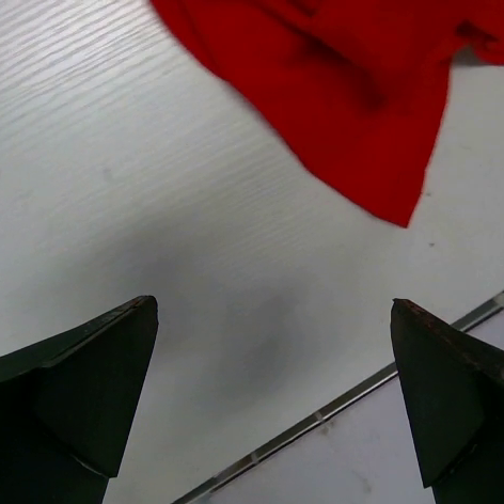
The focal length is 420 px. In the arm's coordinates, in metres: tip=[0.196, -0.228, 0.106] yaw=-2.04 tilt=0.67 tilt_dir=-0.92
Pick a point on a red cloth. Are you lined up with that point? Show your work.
Red cloth: pixel (345, 75)
Going straight down, the gripper lands at: (223, 243)
Error right in the image: about 0.064 m
Error up in the image: about 0.088 m
Image right, in the arm's axes = (cos(yaw), sin(yaw)) = (cos(-2.04), sin(-2.04)) = (-0.452, -0.892)
Image up, in the arm's axes = (-sin(yaw), cos(yaw)) = (0.892, -0.452)
Move = error right * image right + error up * image up = 0.064 * (-0.452, -0.892) + 0.088 * (0.892, -0.452) = (0.050, -0.097) m
New position = tip + move = (0.196, -0.228) + (0.050, -0.097) = (0.246, -0.325) m
Length of the move = sqrt(0.050^2 + (-0.097)^2) = 0.109 m
Lined up (within 0.02 m)? 0.109 >= 0.02, so no
